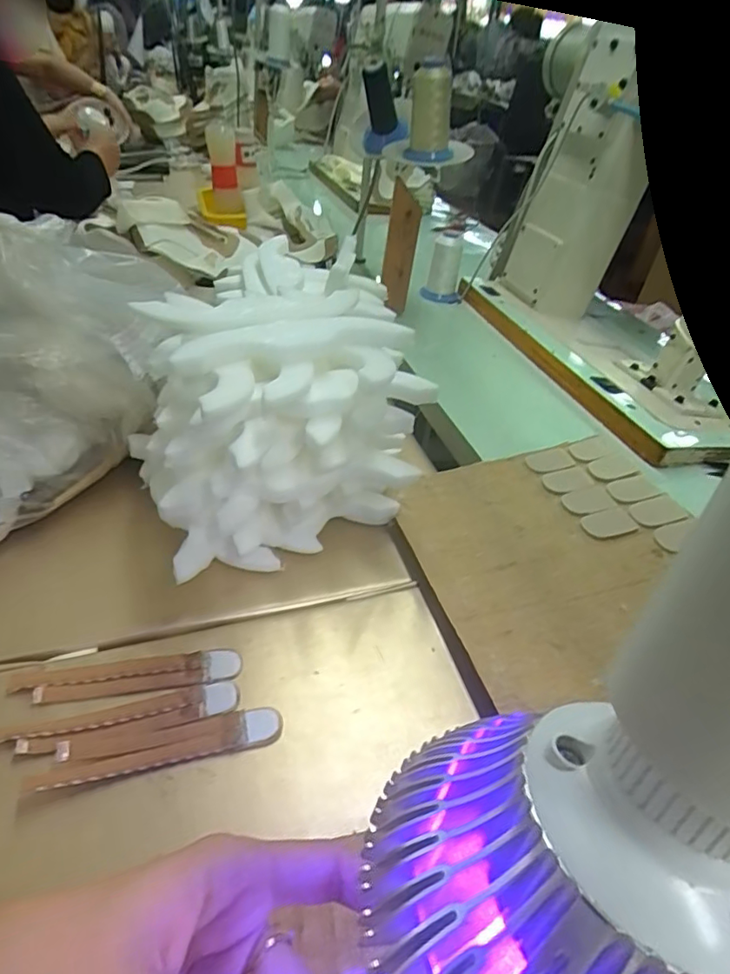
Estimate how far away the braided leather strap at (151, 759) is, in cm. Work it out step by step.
Opposite edges: (23, 785), (283, 722)
Real size ≈ 17.5 cm
Apparent size = sqrt((283 - 23)^2 + (785 - 722)^2) = 268 px
Focal length ≈ 560 px
Distance from the camera = focal length * real size / apparent size = 560 * 17.5 / 268 = 36.6 cm
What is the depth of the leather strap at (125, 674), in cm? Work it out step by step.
Opposite edges: (7, 691), (242, 666)
Real size ≈ 17.1 cm
Apparent size = sqrt((242 - 7)^2 + (691 - 666)^2) = 236 px
Distance from the camera = focal length * real size / apparent size = 560 * 17.1 / 236 = 40.6 cm
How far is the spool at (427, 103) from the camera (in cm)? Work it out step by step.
Opposite edges: (433, 59), (428, 160)
Real size ≈ 13.0 cm
Apparent size = sqrt((433 - 428)^2 + (160 - 59)^2) = 101 px
Distance from the camera = focal length * real size / apparent size = 560 * 13.0 / 101 = 72.1 cm
